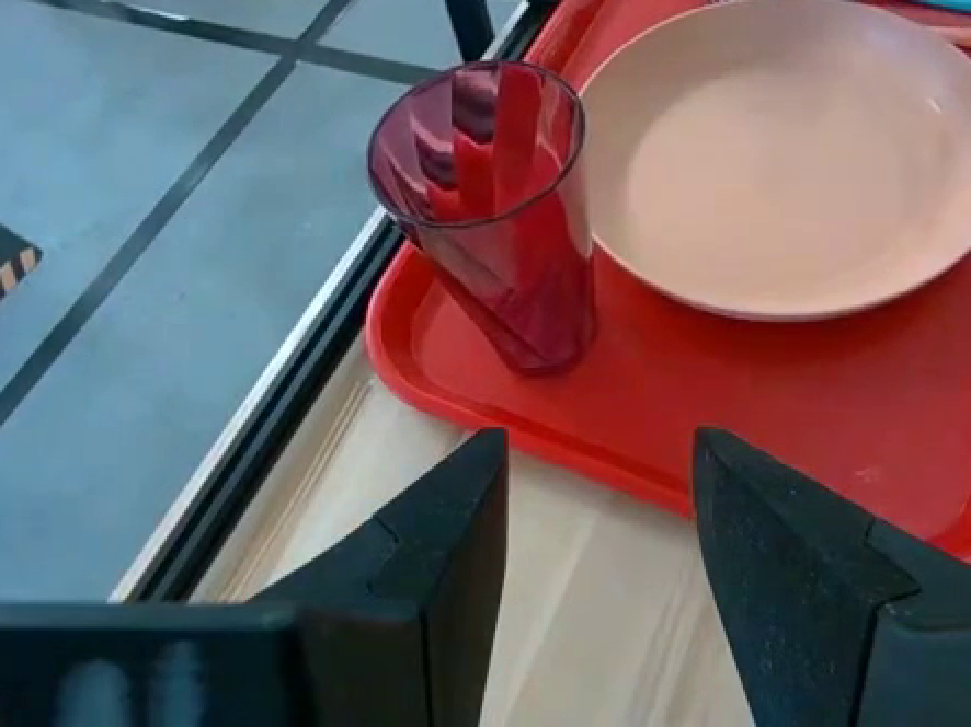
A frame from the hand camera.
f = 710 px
The cup at (x=478, y=136) is the target. How far do I shift sideways and vertically to align?
A: left 4.1 cm, then down 3.2 cm
B: left 4.1 cm, then up 3.2 cm
C: right 4.1 cm, then down 3.2 cm
D: right 4.1 cm, then up 3.2 cm
-> B
How distant is the tray at (x=897, y=397) from the gripper fingertips?
A: 15.0 cm
B: 30.5 cm
-> B
From where this photo was taken, how far away is the cup at (x=478, y=136)?
A: 59.5 cm
B: 32.5 cm
-> B
